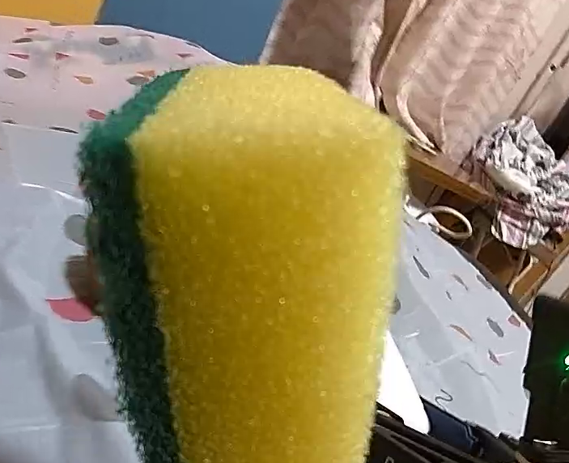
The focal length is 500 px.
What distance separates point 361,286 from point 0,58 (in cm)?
72.8

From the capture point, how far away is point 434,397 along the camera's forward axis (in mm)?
369

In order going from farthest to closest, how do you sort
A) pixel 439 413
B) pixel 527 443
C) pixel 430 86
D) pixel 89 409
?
pixel 430 86
pixel 439 413
pixel 89 409
pixel 527 443

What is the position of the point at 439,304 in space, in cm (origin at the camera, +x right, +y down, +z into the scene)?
(16.8, 7.4, 51.9)

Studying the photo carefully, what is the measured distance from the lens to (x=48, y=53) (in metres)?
0.668

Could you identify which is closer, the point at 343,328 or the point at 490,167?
the point at 343,328

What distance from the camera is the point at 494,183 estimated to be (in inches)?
66.92

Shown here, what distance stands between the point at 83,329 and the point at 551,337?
8.92 inches

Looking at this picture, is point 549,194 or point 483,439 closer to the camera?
point 483,439

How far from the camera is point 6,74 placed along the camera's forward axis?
558 mm

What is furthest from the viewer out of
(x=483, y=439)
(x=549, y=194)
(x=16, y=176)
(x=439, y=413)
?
(x=549, y=194)

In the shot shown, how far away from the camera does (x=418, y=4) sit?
1193 mm

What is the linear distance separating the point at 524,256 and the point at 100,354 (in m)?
2.103

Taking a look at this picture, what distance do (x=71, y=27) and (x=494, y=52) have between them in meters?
1.255

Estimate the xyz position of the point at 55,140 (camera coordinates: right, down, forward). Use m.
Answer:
(-0.206, -0.093, 0.421)

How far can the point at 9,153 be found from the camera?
0.360 m

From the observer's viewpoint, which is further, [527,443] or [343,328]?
[527,443]

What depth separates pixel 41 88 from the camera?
22.16 inches

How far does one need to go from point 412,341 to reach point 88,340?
0.286 metres

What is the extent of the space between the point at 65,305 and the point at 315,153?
25.2 centimetres

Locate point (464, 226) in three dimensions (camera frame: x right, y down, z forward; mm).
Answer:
(465, -29, 1236)

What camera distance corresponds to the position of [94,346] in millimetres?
242

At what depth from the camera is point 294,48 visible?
1.290 metres
